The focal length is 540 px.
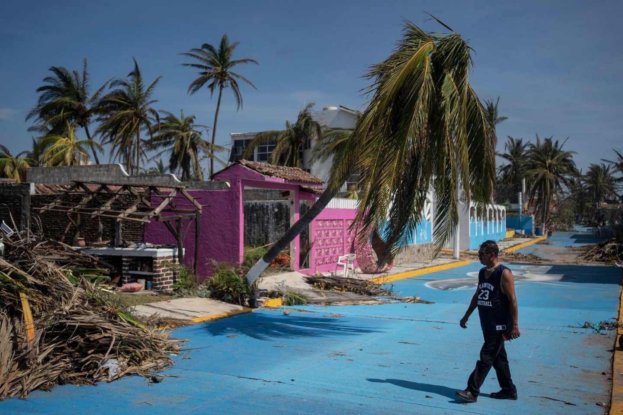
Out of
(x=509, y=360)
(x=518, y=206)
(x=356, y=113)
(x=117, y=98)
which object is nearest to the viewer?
(x=509, y=360)

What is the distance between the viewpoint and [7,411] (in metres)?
5.35

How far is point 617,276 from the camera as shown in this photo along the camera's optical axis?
2028 centimetres

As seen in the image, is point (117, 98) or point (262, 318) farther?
point (117, 98)

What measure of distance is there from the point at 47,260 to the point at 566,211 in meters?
81.4

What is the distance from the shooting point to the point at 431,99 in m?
8.70

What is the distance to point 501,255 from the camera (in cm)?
3031

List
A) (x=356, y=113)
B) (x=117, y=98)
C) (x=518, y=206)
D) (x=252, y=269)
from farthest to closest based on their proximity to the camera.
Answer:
(x=518, y=206) > (x=356, y=113) > (x=117, y=98) > (x=252, y=269)

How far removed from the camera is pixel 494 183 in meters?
9.59

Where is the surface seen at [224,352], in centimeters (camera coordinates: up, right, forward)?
(-215, -129, 800)

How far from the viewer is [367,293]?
14.5 m

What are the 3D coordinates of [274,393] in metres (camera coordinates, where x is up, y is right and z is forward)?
(-2.11, -0.42, 6.11)

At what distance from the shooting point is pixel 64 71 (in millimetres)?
34812

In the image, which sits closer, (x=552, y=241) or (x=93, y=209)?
(x=93, y=209)

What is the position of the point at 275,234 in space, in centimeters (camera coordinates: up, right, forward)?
(-103, -137, 2055)

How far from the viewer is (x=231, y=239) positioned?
1443 cm

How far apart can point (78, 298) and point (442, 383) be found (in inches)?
190

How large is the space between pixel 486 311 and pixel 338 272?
13.2 meters

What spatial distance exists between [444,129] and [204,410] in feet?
17.9

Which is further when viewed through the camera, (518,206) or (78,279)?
(518,206)

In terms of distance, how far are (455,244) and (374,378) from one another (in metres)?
21.5

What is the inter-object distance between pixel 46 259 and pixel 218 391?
4.49 metres

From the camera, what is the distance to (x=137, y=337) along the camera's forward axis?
6980 mm
